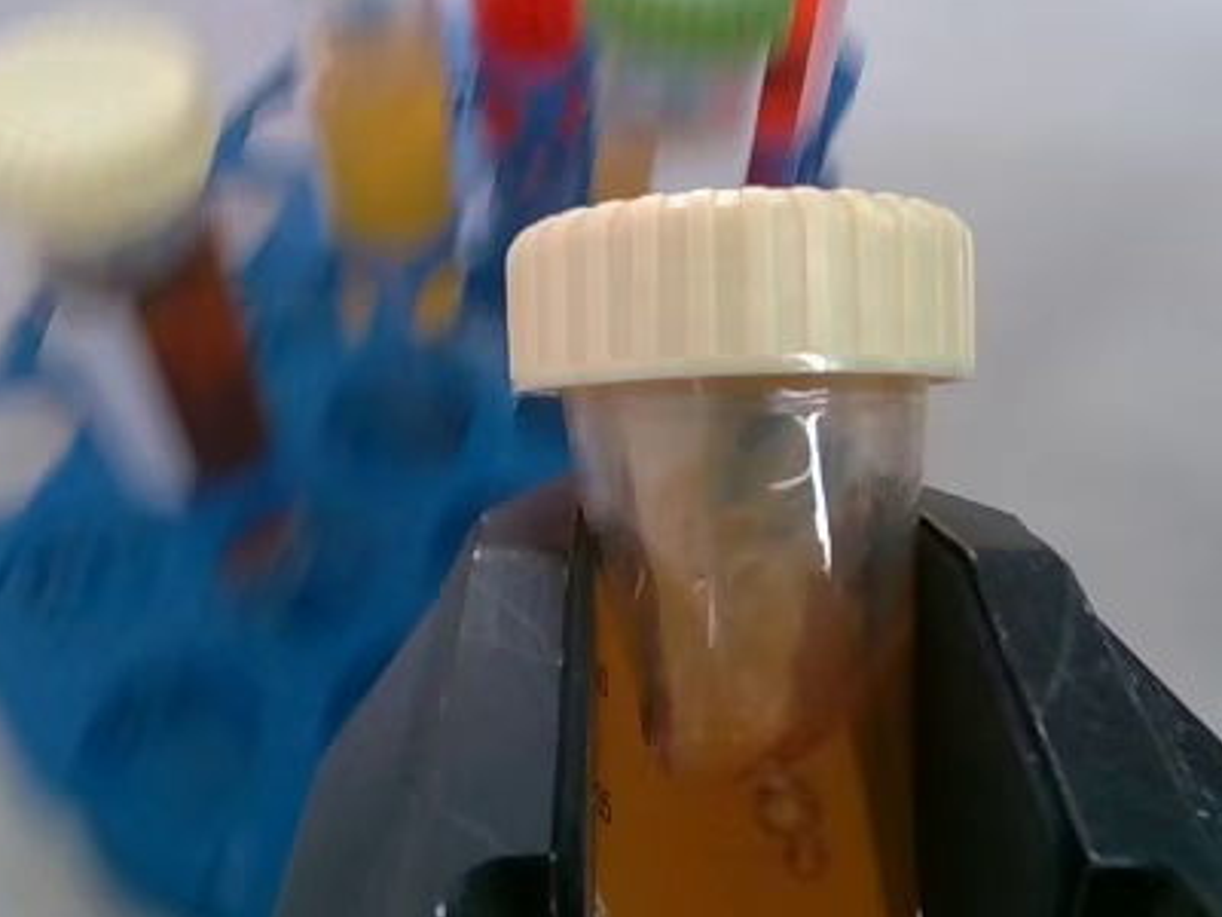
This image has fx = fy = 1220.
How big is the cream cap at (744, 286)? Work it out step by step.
True span ≈ 3.2 cm
Endpoints: (507, 292), (972, 281)
Span in pixels = √((972 − 507)² + (292 − 281)²) = 465 px
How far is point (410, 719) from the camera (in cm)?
6.8
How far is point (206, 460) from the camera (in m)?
0.210
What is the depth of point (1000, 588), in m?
0.077
